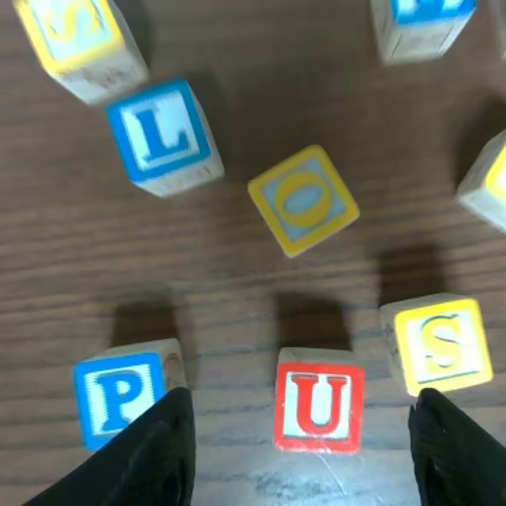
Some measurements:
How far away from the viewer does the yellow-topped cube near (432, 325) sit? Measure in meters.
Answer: 0.158
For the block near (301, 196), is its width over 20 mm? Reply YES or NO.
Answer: YES.
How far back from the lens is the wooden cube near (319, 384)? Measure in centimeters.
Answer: 15.7
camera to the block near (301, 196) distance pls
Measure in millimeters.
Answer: 159
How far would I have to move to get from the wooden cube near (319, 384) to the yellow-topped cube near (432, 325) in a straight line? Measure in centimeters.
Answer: 4.4
